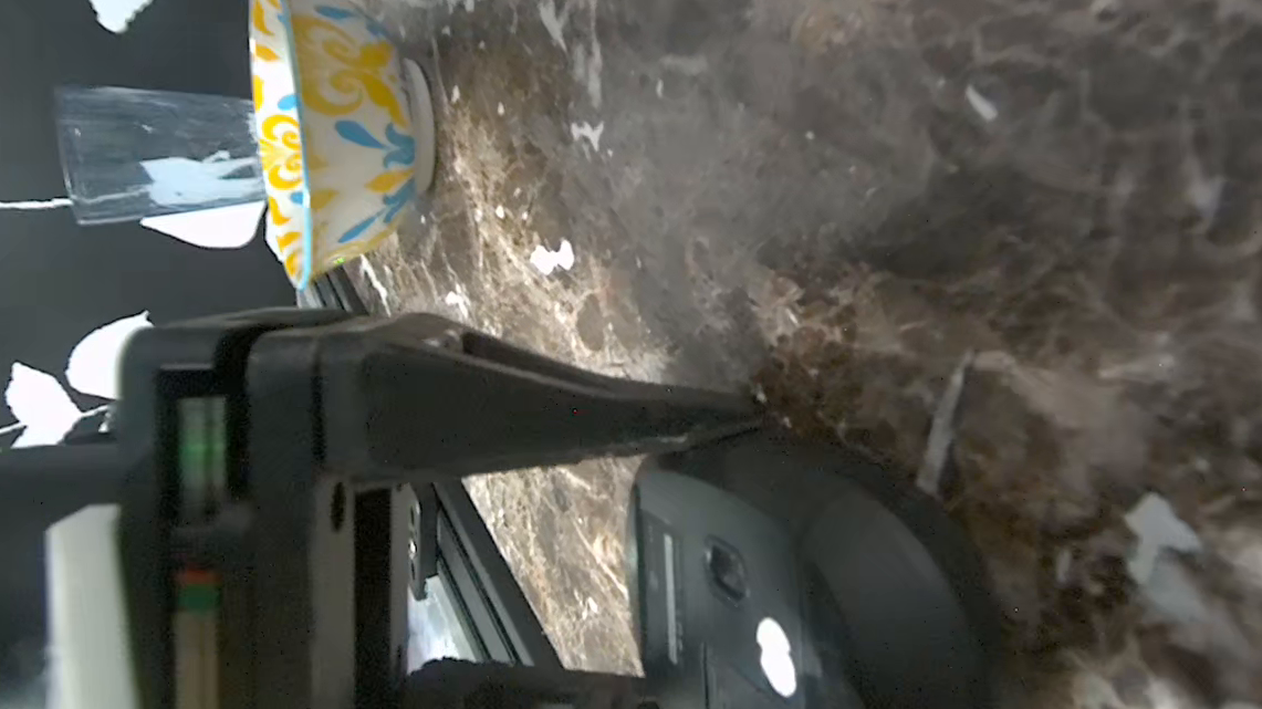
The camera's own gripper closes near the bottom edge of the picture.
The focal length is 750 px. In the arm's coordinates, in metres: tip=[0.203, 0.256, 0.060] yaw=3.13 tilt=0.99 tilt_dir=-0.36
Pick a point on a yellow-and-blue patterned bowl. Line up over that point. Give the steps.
Yellow-and-blue patterned bowl: pixel (345, 125)
Going straight down, the gripper lands at: (855, 632)
Offset right in the image: about -0.224 m
Offset up in the image: about 0.069 m
Image right, in the arm's axes = (cos(yaw), sin(yaw)) = (cos(3.13), sin(3.13)) = (-1.000, 0.012)
Image up, in the arm's axes = (-sin(yaw), cos(yaw)) = (-0.012, -1.000)
Move = offset right * image right + offset up * image up = -0.224 * (-1.000, 0.012) + 0.069 * (-0.012, -1.000) = (0.223, -0.072) m
Target = tip + move = (0.203, 0.256) + (0.223, -0.072) = (0.426, 0.184) m
Distance to move = sqrt(0.223^2 + (-0.072)^2) = 0.234 m
Lined up to begin with (within 0.02 m)? 0.234 >= 0.02, so no
